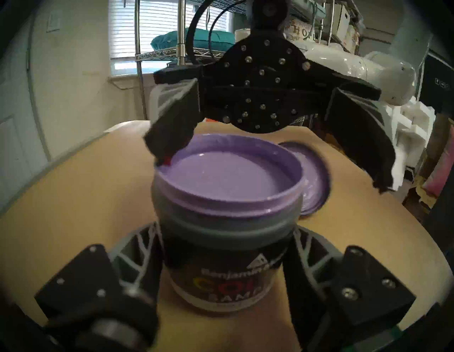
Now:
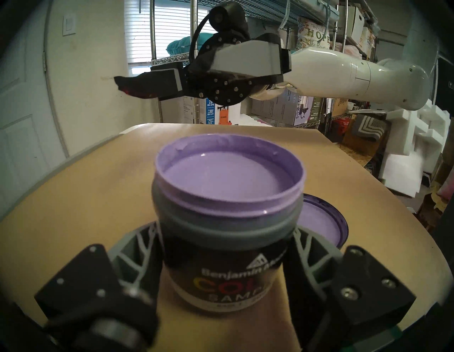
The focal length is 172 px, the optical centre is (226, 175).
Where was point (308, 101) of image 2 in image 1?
hidden
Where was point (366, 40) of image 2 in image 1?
[350, 37]
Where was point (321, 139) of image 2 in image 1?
[311, 136]
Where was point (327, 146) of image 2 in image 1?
[318, 143]
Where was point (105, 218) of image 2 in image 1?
[98, 226]
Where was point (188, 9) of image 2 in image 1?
[174, 4]
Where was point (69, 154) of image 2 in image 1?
[51, 154]
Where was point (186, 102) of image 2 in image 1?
hidden
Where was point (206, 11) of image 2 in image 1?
[191, 6]
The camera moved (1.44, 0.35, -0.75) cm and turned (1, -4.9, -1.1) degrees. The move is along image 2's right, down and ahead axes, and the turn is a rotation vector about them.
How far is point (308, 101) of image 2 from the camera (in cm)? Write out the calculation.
Same point in image 1: hidden, so can't triangulate
Estimated depth ~ 118.8 cm
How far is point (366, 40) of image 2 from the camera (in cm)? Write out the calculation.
Same point in image 1: (350, 37)
Lens distortion: too large to triangulate
Estimated depth ~ 144.6 cm
